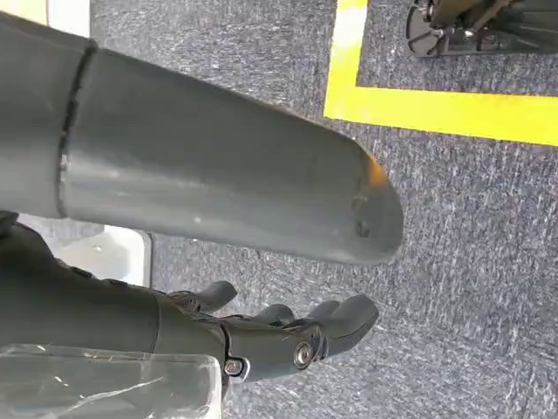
Q1. What is the true 3D distance from the spot at [398, 278] to the spot at [263, 83] (centimetres)?
A1. 46.2 cm

Q2. What depth does the camera see the spot at [82, 28] at (centimetres)?
A2. 119.8 cm

Q3. What is the distance between the camera and the spot at [399, 348] (centimetres)?
A3. 65.1 cm

Q4. Say the depth of the spot at [398, 278]. In centimetres, please.
A4. 63.7 cm

Q5. Is the camera more than 44 cm away from the spot at [263, 83]? (yes/no)
A5. Yes

Q6. Give the range difference of the spot at [137, 47] relative to the spot at [378, 107]. In centimetres, please.
A6. 43.1 cm

Q7. camera to the spot at [285, 72] distance pls
In centimetres, please.
A7. 73.7 cm

